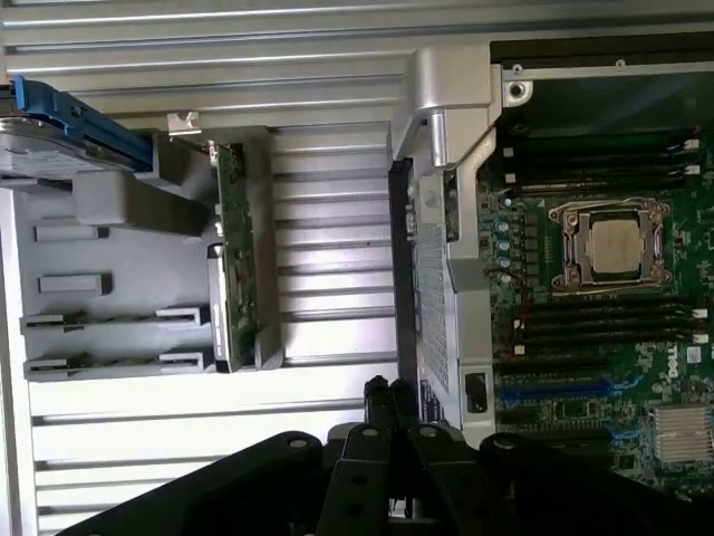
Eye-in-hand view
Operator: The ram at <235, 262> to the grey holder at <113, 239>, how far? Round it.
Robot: ~0.13 metres
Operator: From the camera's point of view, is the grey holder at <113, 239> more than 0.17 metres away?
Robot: Yep
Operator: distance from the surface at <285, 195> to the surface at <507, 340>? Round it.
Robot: ~0.22 metres
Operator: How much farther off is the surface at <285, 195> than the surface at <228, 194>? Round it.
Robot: ~0.07 metres
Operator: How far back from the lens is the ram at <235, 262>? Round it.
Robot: ~0.31 metres
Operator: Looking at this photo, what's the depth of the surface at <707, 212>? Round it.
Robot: ~0.36 metres
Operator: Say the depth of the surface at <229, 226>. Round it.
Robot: ~0.30 metres
